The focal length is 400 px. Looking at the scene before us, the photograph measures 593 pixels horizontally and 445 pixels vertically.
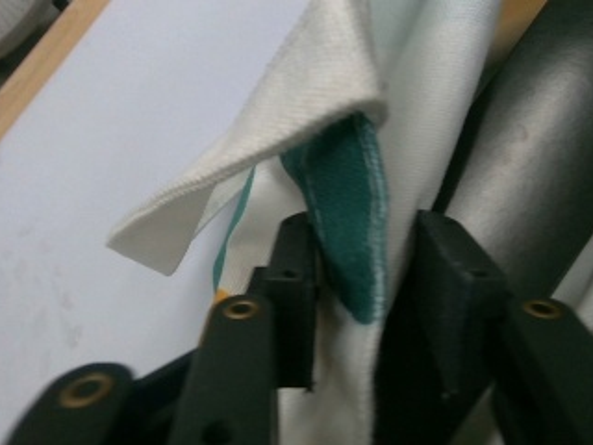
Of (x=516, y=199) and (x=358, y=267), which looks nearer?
(x=358, y=267)

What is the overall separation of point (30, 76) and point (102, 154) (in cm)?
17.3

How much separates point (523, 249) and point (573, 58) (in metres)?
0.06

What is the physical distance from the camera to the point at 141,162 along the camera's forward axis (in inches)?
9.93

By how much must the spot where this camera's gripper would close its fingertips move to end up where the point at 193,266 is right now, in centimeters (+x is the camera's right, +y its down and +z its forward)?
(-7.1, 1.6, 10.0)

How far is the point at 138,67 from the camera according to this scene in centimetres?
28.5

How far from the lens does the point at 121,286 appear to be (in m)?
0.23

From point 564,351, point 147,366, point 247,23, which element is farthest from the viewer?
point 247,23

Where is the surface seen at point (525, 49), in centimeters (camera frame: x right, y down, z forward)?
(7.3, -5.5, 12.2)

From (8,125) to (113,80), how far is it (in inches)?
5.31

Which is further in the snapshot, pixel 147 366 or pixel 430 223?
pixel 147 366

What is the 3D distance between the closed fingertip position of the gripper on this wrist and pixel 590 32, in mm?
97

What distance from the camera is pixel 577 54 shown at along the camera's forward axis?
115 mm

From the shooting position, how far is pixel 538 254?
0.336ft

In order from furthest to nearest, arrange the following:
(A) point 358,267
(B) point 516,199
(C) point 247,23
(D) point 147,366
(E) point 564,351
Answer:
(C) point 247,23 > (D) point 147,366 > (B) point 516,199 > (A) point 358,267 > (E) point 564,351

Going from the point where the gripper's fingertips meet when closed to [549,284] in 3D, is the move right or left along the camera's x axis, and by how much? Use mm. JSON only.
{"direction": "right", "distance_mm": 47}

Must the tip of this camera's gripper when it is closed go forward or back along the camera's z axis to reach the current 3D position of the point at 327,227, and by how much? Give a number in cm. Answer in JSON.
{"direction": "back", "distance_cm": 2.0}

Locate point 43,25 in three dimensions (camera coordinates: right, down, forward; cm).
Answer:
(-91.6, -71.8, 150.9)

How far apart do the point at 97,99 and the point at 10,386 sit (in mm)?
188

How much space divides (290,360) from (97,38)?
12.93 inches

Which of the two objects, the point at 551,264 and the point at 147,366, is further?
the point at 147,366

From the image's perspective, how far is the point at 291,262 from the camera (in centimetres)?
8.3

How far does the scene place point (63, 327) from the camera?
0.761ft

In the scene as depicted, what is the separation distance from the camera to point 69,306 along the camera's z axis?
236 millimetres

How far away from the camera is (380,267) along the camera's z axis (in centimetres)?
8.2

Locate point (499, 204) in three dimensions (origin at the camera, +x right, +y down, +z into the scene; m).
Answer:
(0.058, -0.005, 0.110)
